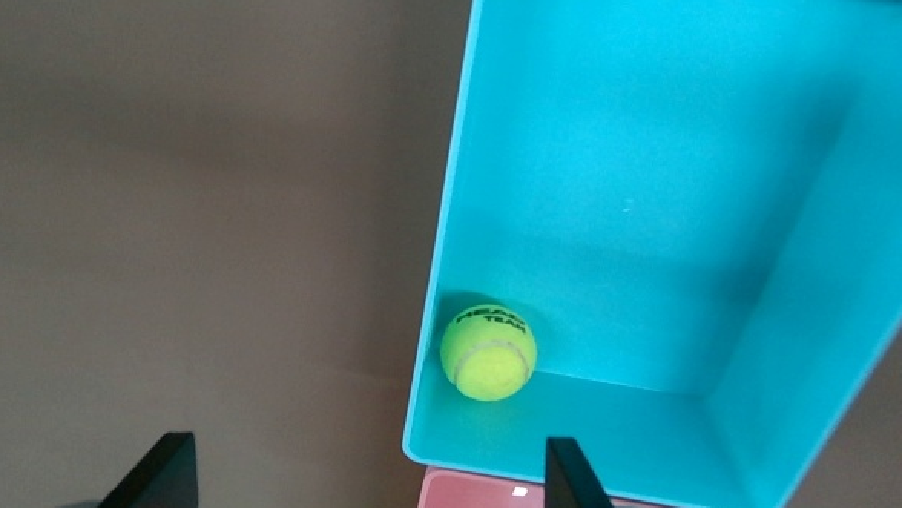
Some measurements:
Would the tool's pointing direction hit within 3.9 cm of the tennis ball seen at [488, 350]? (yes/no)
no
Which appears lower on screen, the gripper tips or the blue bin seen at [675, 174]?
the gripper tips
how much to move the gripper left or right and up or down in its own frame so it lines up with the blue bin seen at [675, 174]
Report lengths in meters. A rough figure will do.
right by 0.17 m, up by 0.07 m
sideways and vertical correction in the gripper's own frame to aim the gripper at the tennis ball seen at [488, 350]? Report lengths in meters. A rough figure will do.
right by 0.06 m, down by 0.04 m
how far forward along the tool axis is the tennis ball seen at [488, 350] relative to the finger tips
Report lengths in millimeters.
roughly 212 mm
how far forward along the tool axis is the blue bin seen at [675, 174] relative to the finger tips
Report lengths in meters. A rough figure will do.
roughly 0.21 m
